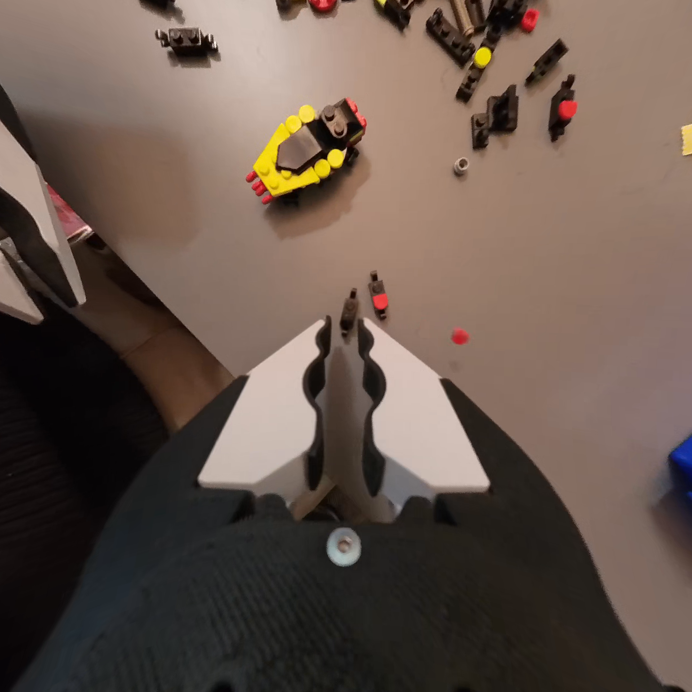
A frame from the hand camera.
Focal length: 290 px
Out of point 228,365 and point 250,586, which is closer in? Between point 228,365 and point 250,586, the one closer to the camera is point 250,586.
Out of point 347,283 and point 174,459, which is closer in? Between point 347,283 and point 174,459, the one closer to the camera is point 174,459.
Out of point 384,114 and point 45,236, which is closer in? Between point 384,114 and point 45,236, the one closer to the camera is point 45,236.
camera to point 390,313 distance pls Point 390,313 lies at roughly 173 millimetres from the camera.
